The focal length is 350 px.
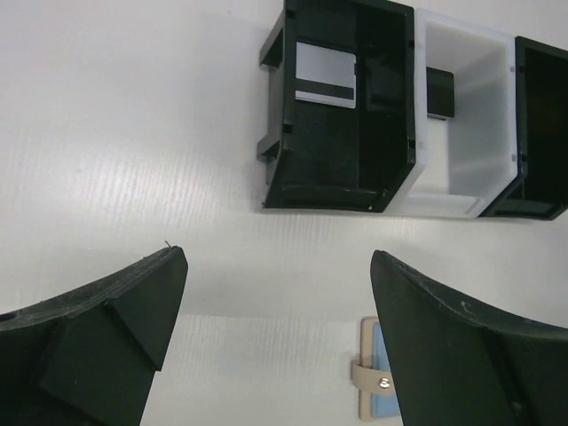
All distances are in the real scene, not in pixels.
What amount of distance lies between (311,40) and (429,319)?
1.039ft

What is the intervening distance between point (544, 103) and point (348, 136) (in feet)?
0.816

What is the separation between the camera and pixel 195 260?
30.7 cm

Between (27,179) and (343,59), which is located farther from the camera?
(343,59)

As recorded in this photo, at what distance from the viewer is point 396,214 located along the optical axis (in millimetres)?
377

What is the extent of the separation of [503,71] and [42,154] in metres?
0.421

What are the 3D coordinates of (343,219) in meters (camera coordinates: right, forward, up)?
(0.056, 0.356, -0.003)

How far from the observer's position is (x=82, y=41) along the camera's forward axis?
0.285 metres

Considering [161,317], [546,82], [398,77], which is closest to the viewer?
[161,317]

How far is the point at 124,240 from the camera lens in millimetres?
289

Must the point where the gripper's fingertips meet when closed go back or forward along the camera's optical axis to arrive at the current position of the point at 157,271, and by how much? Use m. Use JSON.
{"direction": "back", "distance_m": 0.032}

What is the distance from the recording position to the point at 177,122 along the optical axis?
30.7cm

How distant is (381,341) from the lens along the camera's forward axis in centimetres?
35.9

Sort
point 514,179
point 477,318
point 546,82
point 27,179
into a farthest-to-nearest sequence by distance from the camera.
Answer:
point 546,82, point 514,179, point 27,179, point 477,318

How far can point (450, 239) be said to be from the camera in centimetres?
40.0

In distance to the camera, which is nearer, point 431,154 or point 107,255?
point 107,255

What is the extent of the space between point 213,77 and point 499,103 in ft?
0.916

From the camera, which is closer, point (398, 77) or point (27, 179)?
point (27, 179)

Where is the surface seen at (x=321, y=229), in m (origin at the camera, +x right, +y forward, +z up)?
(0.034, 0.348, -0.013)

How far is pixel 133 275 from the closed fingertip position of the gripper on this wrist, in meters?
0.061

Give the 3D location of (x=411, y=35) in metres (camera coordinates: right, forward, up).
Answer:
(0.107, 0.297, 0.156)

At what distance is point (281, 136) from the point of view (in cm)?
25.4

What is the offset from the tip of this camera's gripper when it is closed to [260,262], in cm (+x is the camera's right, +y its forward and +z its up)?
(-2.1, 17.6, -2.7)

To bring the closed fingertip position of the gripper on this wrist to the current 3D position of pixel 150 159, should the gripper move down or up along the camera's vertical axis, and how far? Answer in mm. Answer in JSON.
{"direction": "up", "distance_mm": 65}

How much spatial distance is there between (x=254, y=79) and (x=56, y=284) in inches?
9.69

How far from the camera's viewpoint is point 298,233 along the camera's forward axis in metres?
0.340
